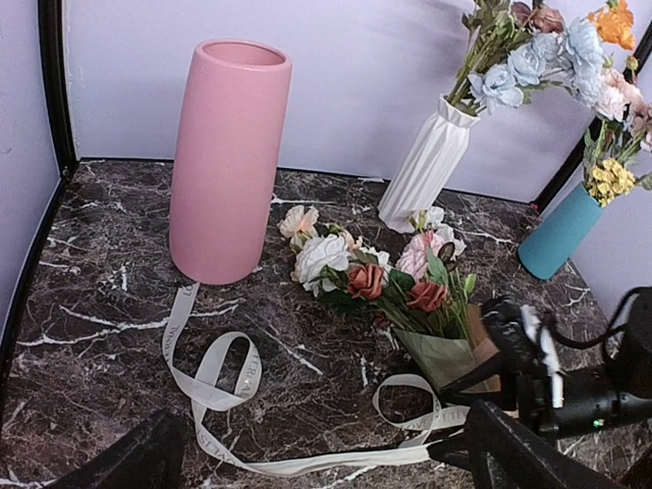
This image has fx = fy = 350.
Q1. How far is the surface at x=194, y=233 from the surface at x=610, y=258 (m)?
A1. Looks like 0.949 meters.

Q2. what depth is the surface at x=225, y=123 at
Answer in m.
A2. Somewhere near 0.273 meters.

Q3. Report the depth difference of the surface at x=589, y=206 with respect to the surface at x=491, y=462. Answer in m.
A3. 0.424 meters farther.

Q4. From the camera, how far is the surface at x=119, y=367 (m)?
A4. Close to 0.321 meters.

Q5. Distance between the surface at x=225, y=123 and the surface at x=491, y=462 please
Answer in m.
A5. It's about 0.284 meters.

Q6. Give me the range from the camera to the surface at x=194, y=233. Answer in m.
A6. It's 0.359 meters away.

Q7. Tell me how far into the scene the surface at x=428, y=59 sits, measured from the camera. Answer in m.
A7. It's 0.532 meters away.

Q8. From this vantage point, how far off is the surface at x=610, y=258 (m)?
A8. Somewhere near 0.682 meters.

